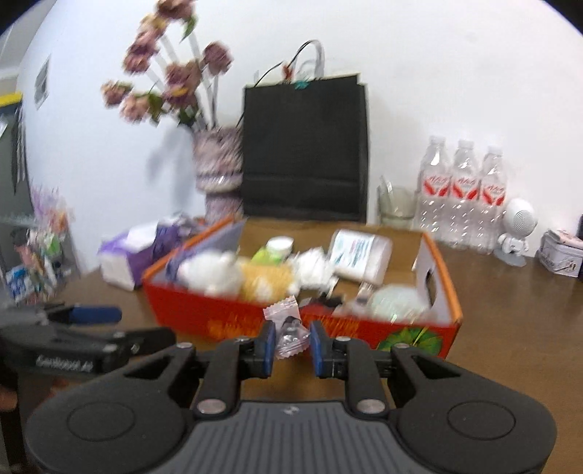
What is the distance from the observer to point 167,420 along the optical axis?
47mm

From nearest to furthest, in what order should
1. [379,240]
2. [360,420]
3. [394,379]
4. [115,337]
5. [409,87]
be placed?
1. [360,420]
2. [394,379]
3. [115,337]
4. [379,240]
5. [409,87]

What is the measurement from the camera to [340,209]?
0.493 metres

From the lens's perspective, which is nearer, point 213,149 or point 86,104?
point 213,149

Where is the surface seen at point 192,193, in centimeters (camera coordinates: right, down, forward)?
(-30.5, -21.3, 76.7)

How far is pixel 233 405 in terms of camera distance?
0.057 m

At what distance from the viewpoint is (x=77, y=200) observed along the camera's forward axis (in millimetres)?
1127

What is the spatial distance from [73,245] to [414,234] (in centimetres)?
190.6

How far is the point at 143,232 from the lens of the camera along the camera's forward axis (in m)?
0.404

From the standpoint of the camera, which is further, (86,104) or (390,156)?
(86,104)

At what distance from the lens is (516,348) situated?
232 millimetres

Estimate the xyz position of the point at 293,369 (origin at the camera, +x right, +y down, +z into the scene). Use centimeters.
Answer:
(0.0, 10.3, 24.8)

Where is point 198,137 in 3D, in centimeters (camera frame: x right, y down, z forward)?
(-21.2, -28.1, 53.5)

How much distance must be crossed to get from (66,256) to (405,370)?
2108 mm

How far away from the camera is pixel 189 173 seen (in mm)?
744

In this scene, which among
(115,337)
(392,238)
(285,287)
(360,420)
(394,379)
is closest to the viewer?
(360,420)

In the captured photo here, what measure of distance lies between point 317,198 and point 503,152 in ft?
1.378

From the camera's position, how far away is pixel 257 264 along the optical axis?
1.034 ft

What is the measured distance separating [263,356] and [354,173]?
425mm

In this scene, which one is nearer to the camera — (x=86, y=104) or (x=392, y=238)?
(x=392, y=238)

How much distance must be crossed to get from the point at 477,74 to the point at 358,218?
41.9 cm

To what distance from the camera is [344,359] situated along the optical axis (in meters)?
0.089

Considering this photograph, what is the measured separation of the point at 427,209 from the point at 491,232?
6.12 inches
